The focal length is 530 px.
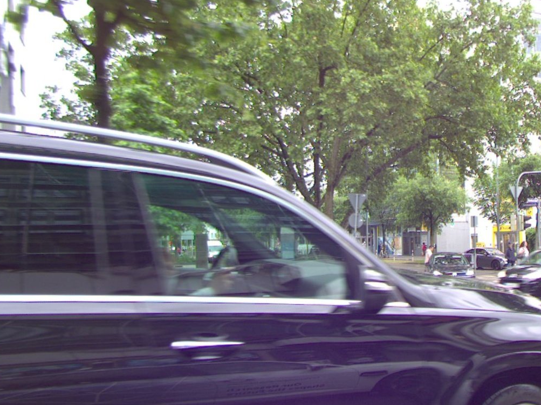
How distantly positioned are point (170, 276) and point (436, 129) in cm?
2833

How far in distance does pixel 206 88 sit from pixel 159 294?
351cm

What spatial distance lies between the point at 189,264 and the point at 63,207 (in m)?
1.00

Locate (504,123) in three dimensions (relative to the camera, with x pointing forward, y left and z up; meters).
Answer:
(23.12, -10.68, 3.55)

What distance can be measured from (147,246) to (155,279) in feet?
1.30

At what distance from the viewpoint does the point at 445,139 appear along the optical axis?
104ft

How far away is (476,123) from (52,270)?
1022 inches

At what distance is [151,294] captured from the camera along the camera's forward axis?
114 inches

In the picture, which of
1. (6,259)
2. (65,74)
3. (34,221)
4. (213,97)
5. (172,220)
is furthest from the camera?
(213,97)

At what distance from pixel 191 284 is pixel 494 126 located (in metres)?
25.0

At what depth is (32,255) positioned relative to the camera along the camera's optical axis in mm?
1748

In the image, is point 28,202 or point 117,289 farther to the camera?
point 117,289

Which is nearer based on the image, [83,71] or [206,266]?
[206,266]

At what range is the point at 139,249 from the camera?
3.15 m

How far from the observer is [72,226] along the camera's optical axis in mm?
1938

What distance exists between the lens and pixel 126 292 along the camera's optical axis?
2806mm

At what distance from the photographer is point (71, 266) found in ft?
6.10

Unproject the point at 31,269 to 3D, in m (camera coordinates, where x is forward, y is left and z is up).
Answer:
(1.90, 0.76, -0.22)

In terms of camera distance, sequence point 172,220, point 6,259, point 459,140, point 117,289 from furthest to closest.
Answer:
point 459,140 > point 117,289 > point 172,220 > point 6,259

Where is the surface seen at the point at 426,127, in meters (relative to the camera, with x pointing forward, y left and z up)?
(30.98, -9.30, 4.35)

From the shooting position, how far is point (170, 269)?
3511mm

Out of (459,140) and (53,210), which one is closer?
(53,210)

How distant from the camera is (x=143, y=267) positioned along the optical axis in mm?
3261
